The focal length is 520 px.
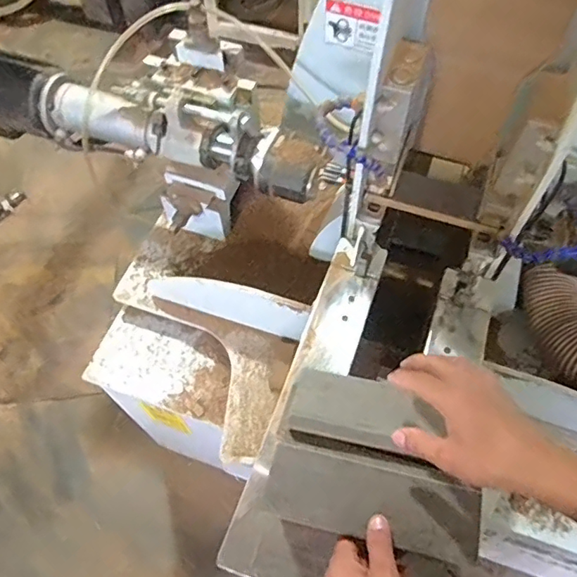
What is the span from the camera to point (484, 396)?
0.431 metres

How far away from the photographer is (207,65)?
2.798ft

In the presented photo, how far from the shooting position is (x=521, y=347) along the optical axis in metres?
0.923

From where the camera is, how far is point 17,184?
1.801m

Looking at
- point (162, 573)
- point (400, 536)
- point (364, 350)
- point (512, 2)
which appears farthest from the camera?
point (162, 573)

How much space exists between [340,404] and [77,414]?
1.185 meters

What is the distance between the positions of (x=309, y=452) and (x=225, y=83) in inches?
23.70

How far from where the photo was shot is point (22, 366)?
5.038 ft

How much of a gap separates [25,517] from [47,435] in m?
0.208

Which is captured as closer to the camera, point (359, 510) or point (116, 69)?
point (359, 510)

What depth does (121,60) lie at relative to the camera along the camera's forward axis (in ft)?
6.775

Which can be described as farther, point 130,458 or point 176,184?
point 130,458

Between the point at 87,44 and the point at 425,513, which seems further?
the point at 87,44

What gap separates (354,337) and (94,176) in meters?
1.403

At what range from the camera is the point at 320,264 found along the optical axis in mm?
990

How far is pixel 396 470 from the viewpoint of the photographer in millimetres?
502

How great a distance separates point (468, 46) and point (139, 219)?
1355mm

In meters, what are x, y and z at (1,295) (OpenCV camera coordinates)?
(-0.876, 0.023, 1.625)

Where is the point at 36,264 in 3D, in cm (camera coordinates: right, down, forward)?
(-80.8, -7.7, 169.8)

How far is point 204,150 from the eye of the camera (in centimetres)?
84.1

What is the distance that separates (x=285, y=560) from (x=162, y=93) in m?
0.705

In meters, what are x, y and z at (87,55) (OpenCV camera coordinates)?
(-0.846, -0.984, 2.228)

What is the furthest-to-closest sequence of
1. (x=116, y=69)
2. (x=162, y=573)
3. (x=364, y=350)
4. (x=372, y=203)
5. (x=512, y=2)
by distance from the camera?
(x=116, y=69) → (x=162, y=573) → (x=364, y=350) → (x=372, y=203) → (x=512, y=2)
